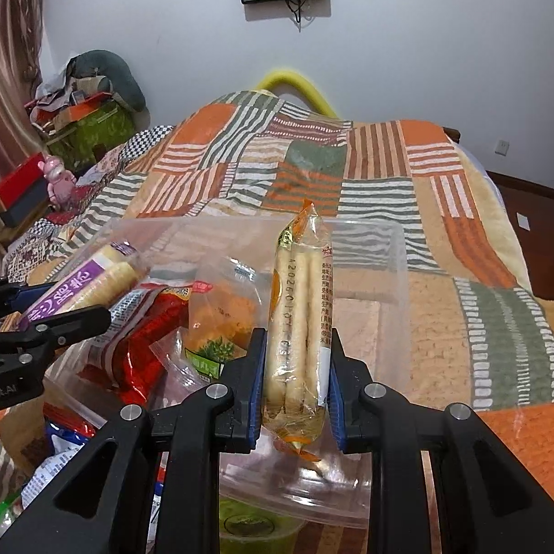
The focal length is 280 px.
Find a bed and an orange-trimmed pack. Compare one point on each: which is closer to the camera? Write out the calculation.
Bed: at (504, 332), depth: about 15.9 cm
Orange-trimmed pack: at (299, 314), depth: about 10.1 cm
Comparison: 10.1 < 15.9
Answer: orange-trimmed pack
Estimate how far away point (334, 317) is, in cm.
20.6
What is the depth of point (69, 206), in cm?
77.8
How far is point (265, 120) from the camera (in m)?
0.62
